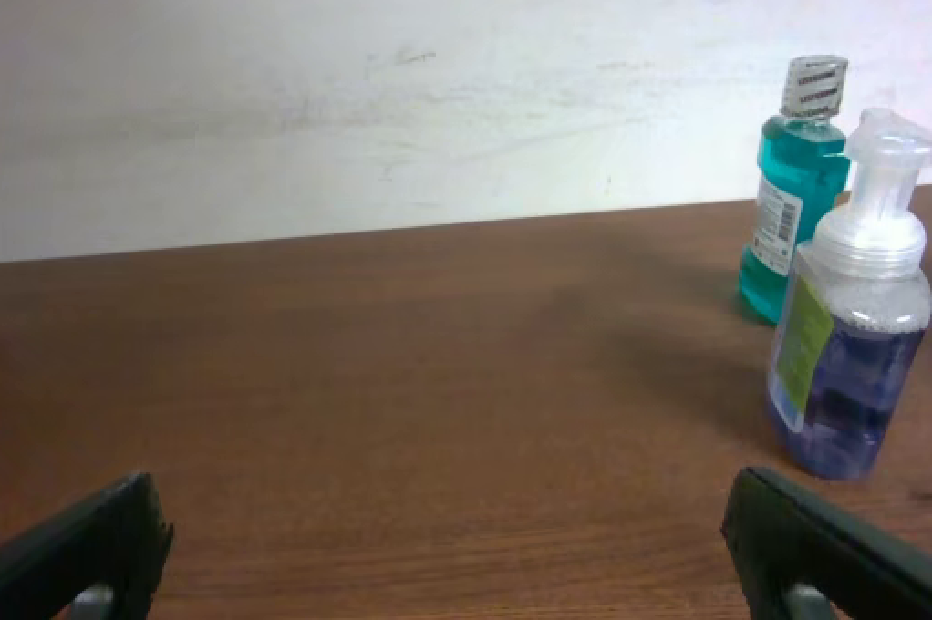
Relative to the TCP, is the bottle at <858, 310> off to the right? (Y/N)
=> Y
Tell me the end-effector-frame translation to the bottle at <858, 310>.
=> right 18.2cm / down 5.0cm / forward 16.2cm
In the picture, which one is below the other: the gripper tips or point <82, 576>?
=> point <82, 576>
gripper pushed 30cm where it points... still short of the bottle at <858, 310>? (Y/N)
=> N
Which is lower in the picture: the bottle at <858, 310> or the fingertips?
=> the fingertips
